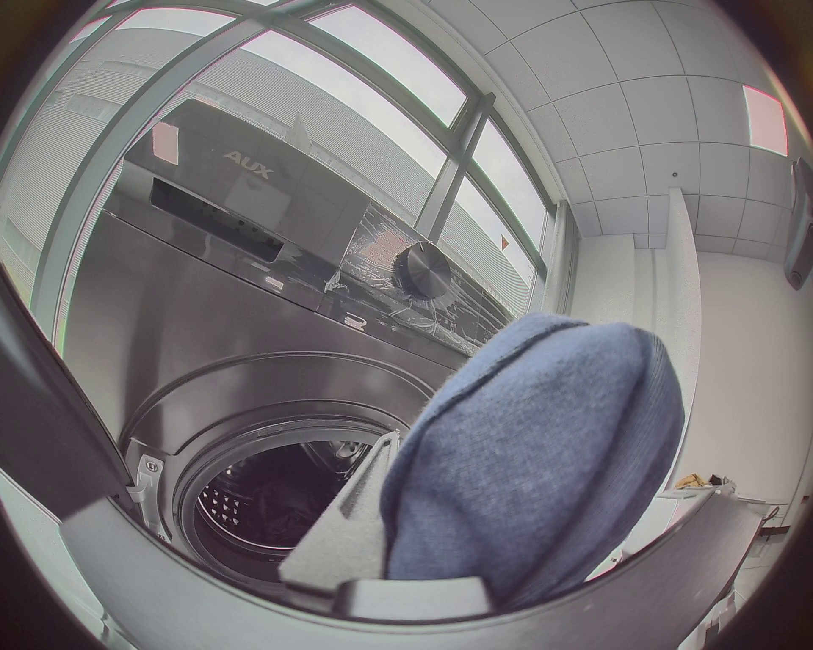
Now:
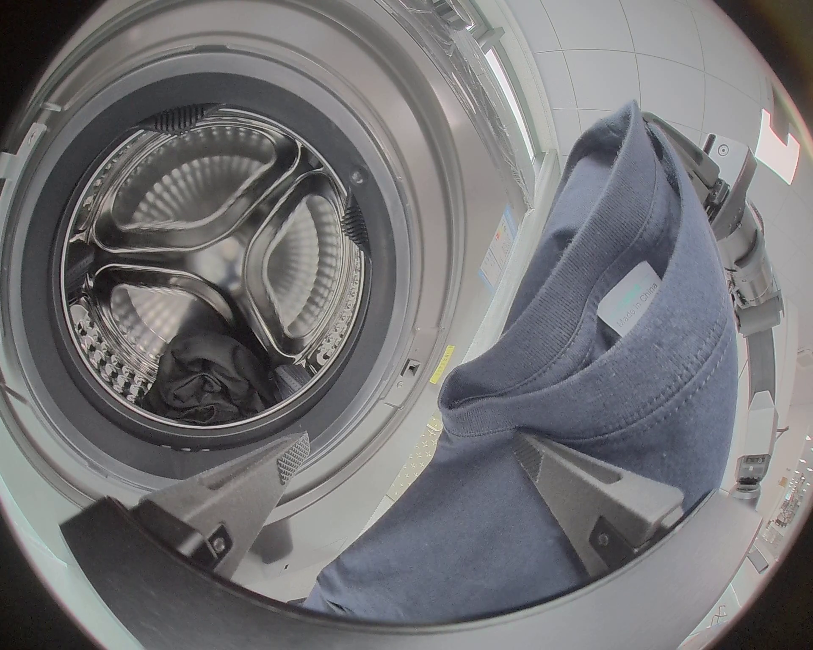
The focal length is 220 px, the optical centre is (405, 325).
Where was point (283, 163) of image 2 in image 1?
hidden
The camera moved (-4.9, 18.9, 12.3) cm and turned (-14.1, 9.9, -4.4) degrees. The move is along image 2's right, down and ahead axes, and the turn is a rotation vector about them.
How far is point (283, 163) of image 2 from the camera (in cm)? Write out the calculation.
In image 1: hidden, so can't triangulate
Estimated depth ≈ 30.2 cm
